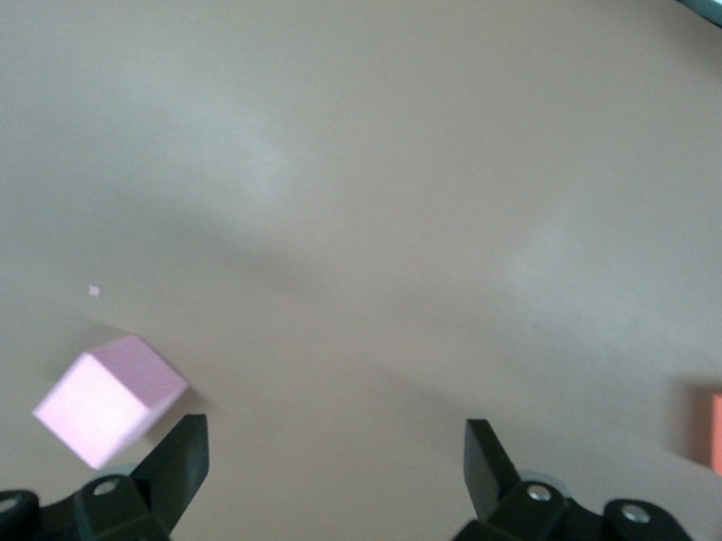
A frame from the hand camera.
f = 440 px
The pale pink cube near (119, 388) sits 0.216 m from the gripper's fingertips.
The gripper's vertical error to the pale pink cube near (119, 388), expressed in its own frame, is 0.030 m down.
